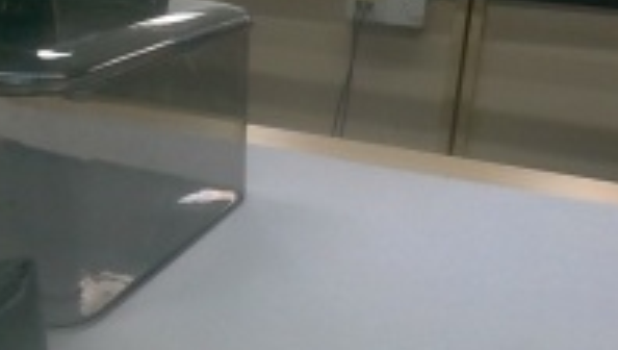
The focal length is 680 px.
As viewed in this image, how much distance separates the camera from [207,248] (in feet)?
1.075

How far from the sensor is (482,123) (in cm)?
154.0

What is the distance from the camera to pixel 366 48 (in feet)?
5.042

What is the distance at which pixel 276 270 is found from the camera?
12.24 inches

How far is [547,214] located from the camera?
377 mm

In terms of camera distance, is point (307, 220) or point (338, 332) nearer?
point (338, 332)

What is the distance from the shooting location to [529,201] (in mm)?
392

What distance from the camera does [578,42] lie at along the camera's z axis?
4.650ft

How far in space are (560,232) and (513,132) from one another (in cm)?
122.3

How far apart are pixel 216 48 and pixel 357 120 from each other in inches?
51.09

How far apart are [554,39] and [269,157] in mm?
1156

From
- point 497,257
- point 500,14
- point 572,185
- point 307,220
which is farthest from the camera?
point 500,14

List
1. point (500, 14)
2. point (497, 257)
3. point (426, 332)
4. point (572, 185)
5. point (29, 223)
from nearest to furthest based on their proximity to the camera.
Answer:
1. point (29, 223)
2. point (426, 332)
3. point (497, 257)
4. point (572, 185)
5. point (500, 14)

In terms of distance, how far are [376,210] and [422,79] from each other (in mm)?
1199

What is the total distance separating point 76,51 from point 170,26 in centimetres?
5.7

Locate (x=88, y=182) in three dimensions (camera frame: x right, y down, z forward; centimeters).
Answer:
(-8.0, 0.3, 24.7)

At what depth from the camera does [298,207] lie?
37.5 cm

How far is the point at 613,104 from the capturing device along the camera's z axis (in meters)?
1.437

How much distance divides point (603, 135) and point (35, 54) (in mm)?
1429

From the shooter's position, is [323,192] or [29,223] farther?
[323,192]

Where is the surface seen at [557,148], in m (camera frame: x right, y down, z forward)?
(0.551, -0.056, 1.511)

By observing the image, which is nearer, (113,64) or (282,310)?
(113,64)

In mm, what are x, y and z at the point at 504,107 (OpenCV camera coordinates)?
(432, -145, 1514)
